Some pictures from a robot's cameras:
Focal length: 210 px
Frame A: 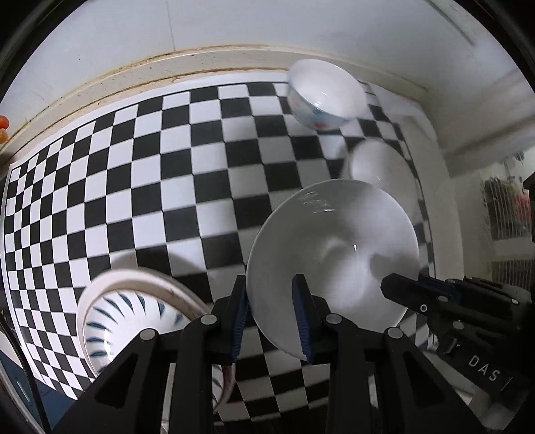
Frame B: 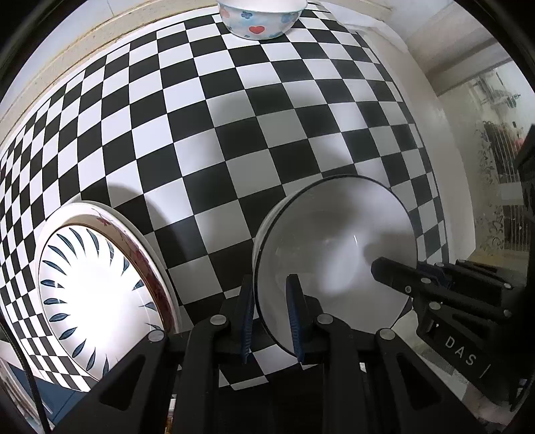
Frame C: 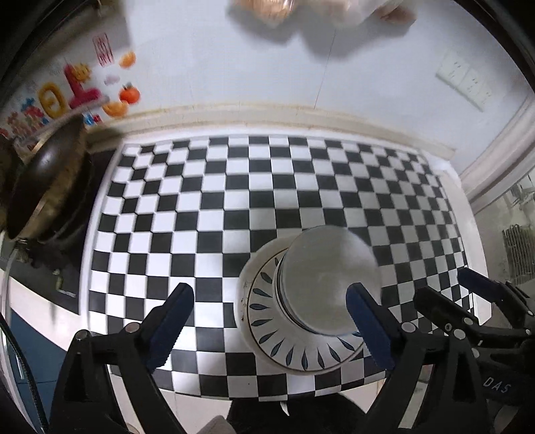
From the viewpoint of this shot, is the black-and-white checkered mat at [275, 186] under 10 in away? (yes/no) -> no
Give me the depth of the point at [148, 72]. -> The point at [148, 72] sits about 10.3 in away.
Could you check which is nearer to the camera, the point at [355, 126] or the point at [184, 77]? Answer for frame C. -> That's the point at [184, 77].
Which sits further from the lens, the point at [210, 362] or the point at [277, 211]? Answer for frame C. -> Looks like the point at [277, 211].
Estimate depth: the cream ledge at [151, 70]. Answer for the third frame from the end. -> Estimated at 7.8 in.
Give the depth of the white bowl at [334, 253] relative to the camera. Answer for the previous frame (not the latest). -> The white bowl at [334, 253] sits about 6.0 in away.
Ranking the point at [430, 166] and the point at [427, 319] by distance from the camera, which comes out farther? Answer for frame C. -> I think the point at [430, 166].
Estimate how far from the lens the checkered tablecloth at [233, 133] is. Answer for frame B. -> About 6.7 in from the camera.
